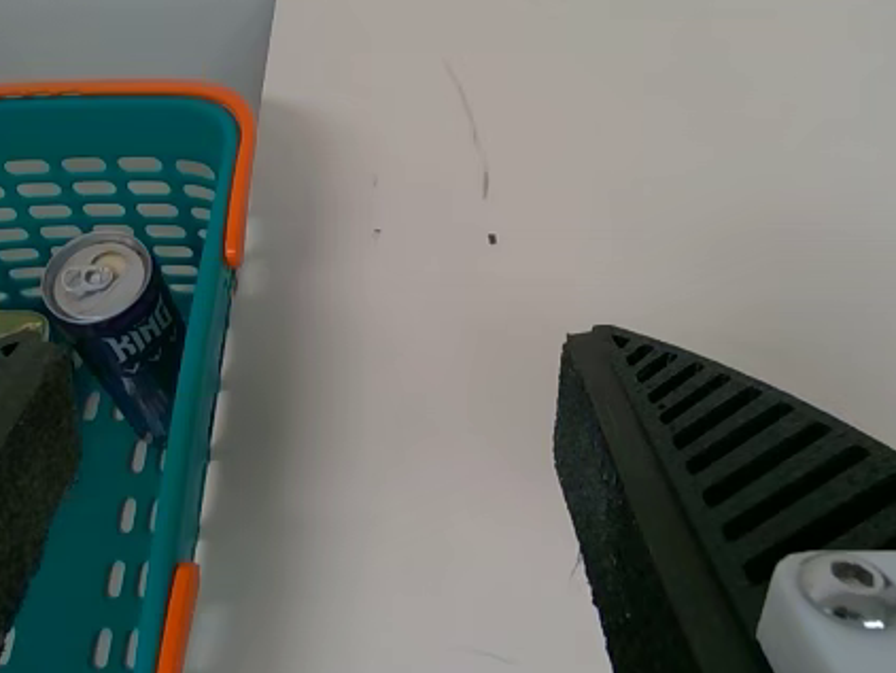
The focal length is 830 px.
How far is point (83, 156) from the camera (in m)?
0.47
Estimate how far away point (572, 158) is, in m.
0.44
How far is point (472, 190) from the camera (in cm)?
43.5
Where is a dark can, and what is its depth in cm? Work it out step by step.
Position in the image: (105, 291)
Opposite edges: (85, 362), (170, 299)
Apparent span = √((170 - 85)² + (362 - 299)²) = 106 px
True span ≈ 5.3 cm
Depth = focal length · true span / apparent span = 830 · 5.3 / 106 = 41.5 cm
